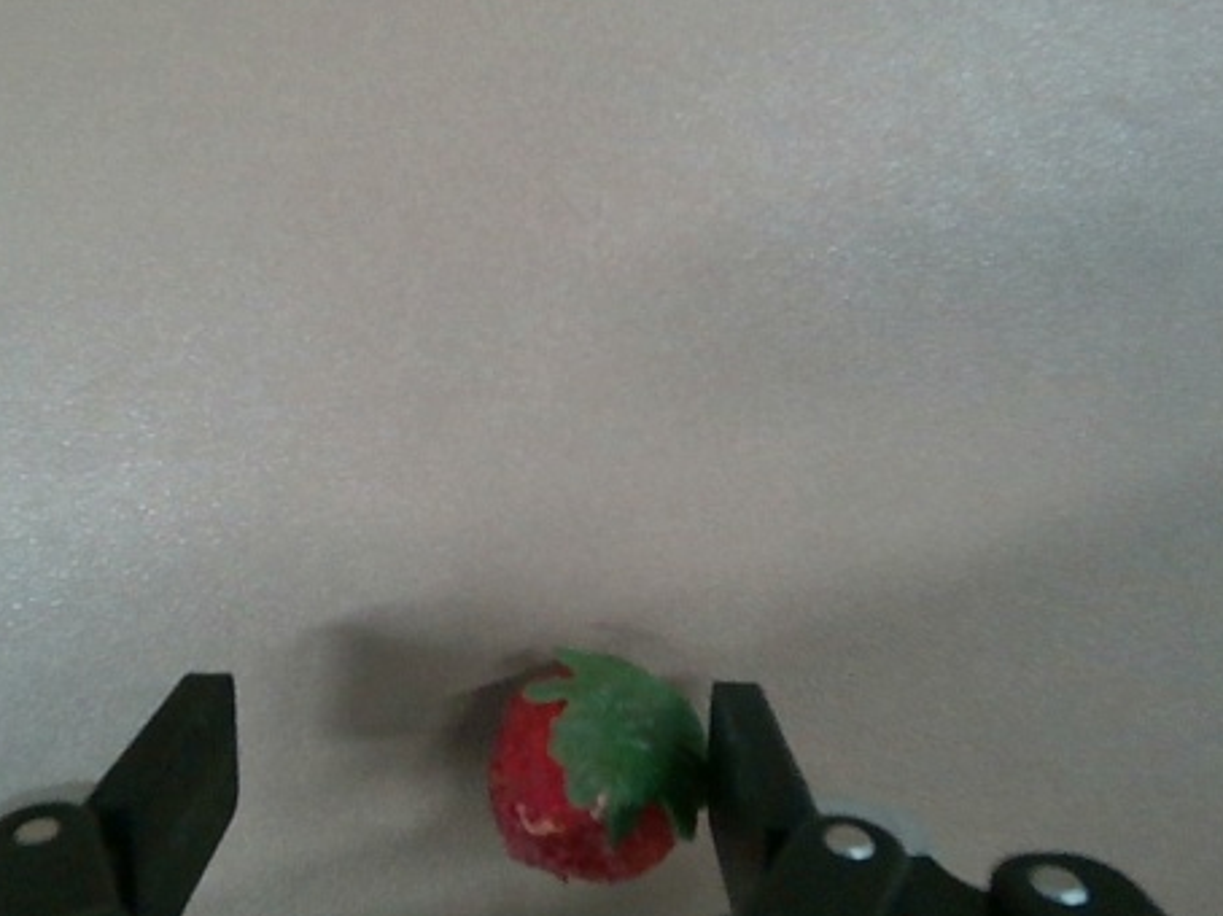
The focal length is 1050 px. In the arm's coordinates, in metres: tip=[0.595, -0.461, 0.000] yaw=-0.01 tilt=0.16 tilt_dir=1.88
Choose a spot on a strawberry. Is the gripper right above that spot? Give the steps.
Strawberry: at (599, 744)
Where the gripper would land: (472, 748)
Error right in the image ≈ 0.021 m
Error up in the image ≈ 0.009 m
Image right, in the arm's axes = (cos(yaw), sin(yaw)) = (cos(-0.01), sin(-0.01)) = (1.000, -0.010)
Image up, in the arm's axes = (-sin(yaw), cos(yaw)) = (0.010, 1.000)
Move = error right × image right + error up × image up = 0.021 × (1.000, -0.010) + 0.009 × (0.010, 1.000) = (0.021, 0.009) m
Goal = tip + move = (0.595, -0.461) + (0.021, 0.009) = (0.616, -0.452) m
Length of the move = √(0.021² + 0.009²) = 0.023 m
Lined up (within 0.02 m)? 0.023 ≥ 0.02, so no
